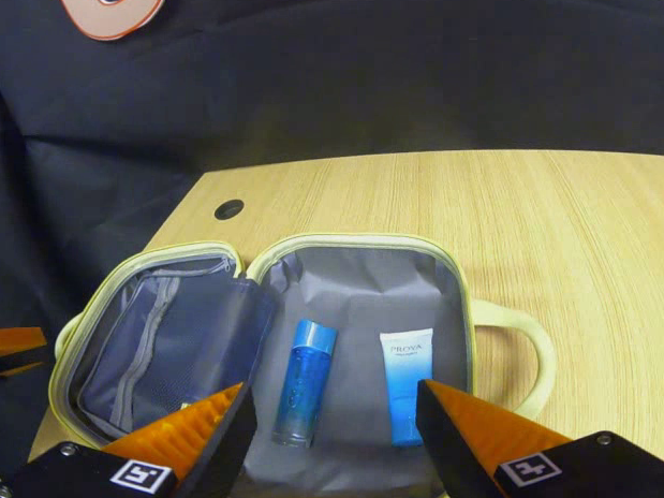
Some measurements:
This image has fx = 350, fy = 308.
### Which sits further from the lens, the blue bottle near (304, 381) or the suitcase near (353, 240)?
the suitcase

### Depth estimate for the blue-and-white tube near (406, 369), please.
276 mm

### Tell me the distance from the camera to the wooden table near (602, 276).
313 mm

